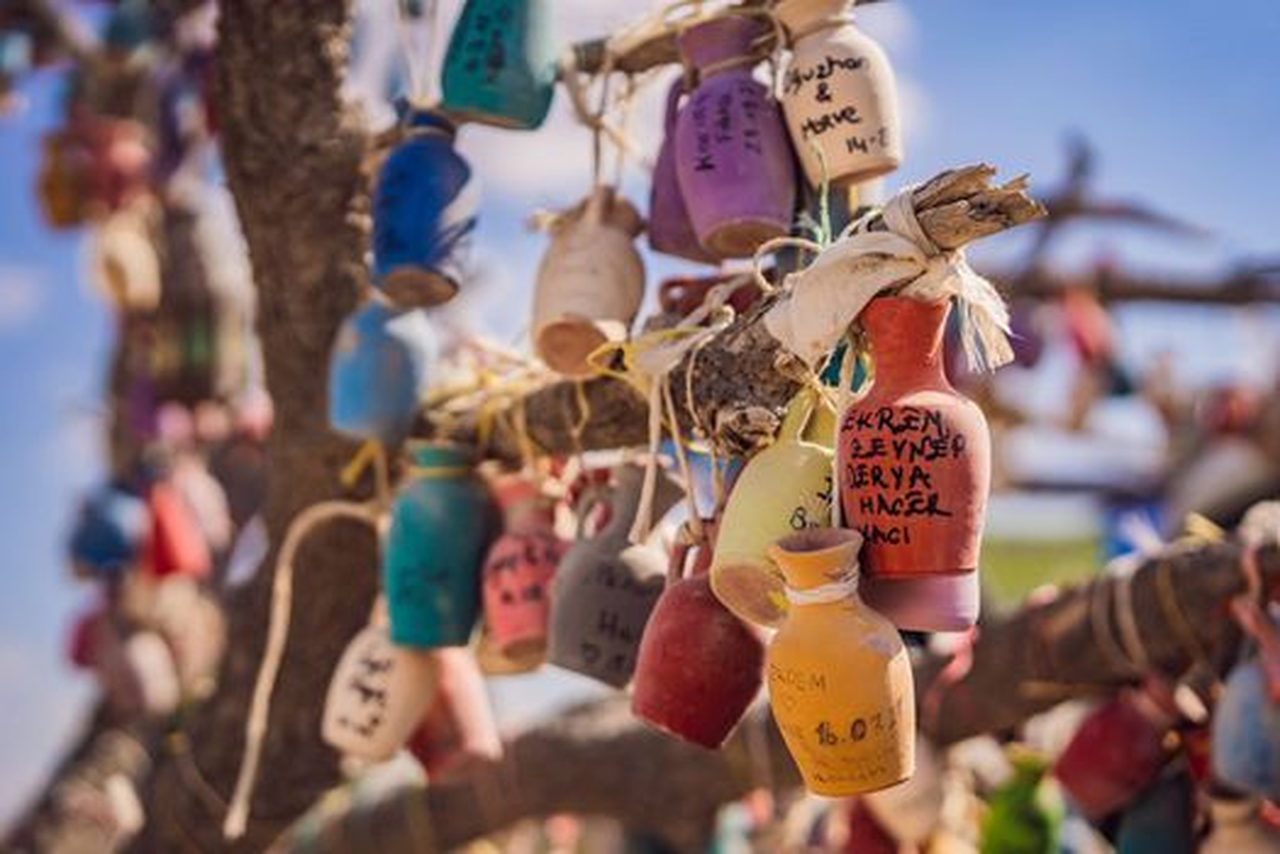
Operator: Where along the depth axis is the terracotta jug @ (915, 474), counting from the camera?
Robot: 58 cm
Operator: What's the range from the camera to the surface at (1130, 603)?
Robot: 89 cm
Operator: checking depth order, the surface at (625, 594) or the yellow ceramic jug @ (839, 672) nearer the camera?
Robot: the yellow ceramic jug @ (839, 672)
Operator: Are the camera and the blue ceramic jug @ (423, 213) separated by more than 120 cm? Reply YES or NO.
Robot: NO
